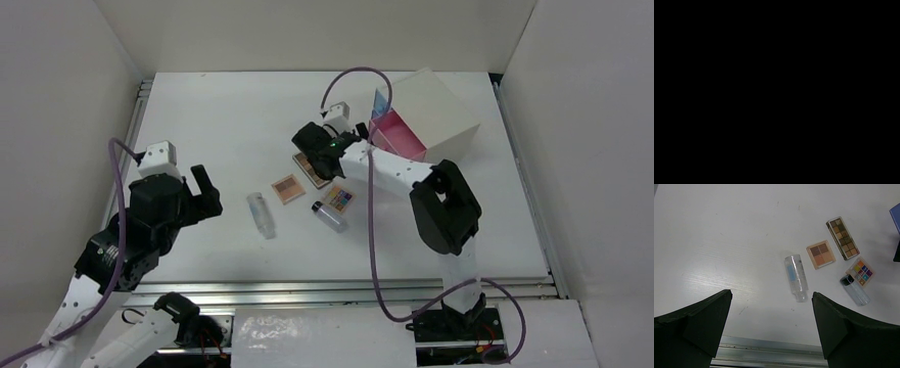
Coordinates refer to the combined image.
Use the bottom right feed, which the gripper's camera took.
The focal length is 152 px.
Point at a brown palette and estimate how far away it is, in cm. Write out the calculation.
Position in the image: (842, 237)
Edge pixels: (833, 219), (852, 257)
Span in the image = √((852 - 833)² + (257 - 219)²) = 42 px
Real span ≈ 12.7 cm
Distance = focal length · real span / span in the image = 152 · 12.7 / 42 = 46.0 cm
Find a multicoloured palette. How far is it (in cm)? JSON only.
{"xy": [861, 271], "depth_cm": 44.7}
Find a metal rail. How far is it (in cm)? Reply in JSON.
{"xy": [770, 349], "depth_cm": 36.8}
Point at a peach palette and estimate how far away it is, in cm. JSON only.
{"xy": [821, 254], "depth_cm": 42.6}
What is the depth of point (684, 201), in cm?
38.1
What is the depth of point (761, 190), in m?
0.427
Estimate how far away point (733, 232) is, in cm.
39.2
